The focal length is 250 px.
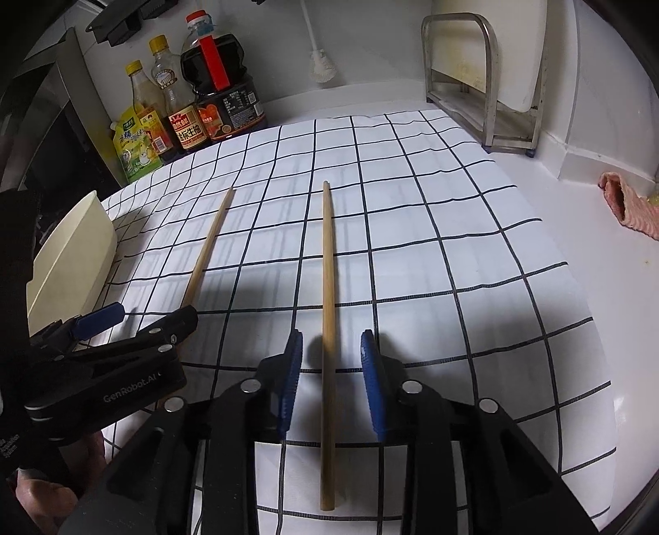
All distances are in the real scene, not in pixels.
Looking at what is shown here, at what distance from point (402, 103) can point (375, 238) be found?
33.9cm

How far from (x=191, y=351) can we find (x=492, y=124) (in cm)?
34.0

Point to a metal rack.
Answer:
(486,82)

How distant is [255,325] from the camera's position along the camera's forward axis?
147 millimetres

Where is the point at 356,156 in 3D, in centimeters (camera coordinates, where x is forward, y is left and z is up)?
(23.3, -2.6, 12.6)

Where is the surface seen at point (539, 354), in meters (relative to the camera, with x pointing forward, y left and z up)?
(0.093, -0.107, -0.038)

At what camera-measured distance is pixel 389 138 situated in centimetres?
24.2

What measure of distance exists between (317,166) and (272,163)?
60mm

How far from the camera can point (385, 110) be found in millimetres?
331

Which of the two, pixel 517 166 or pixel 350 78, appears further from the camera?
pixel 350 78

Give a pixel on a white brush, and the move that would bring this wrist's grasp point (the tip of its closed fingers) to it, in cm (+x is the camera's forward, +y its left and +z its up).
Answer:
(321, 66), offset (17.2, 1.6, 38.5)

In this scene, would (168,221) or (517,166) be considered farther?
(168,221)

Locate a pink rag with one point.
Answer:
(630, 206)

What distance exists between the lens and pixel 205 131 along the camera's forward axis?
13.50 inches

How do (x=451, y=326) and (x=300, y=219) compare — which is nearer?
(x=451, y=326)

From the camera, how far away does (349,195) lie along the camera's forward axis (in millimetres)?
200

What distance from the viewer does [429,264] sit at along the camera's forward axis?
0.14 metres

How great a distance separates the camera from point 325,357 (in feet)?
0.41

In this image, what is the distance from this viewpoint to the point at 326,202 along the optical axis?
20.0 centimetres

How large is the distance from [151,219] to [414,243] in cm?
31.0
